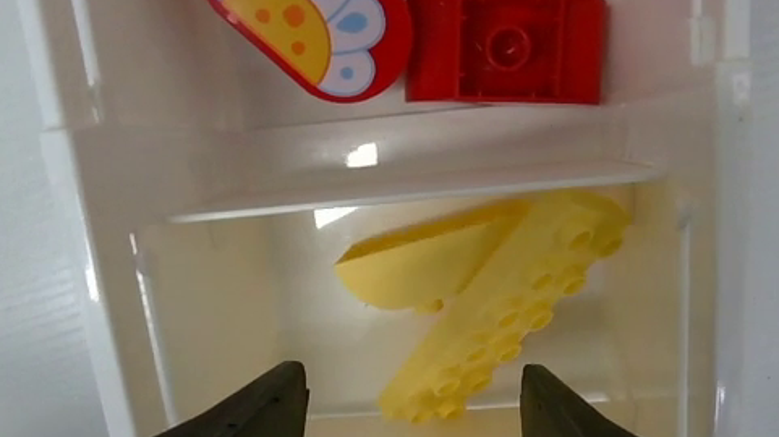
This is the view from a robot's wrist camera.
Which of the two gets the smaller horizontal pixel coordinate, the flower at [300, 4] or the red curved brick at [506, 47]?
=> the flower
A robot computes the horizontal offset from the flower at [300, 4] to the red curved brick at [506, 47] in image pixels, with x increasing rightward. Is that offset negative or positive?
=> positive
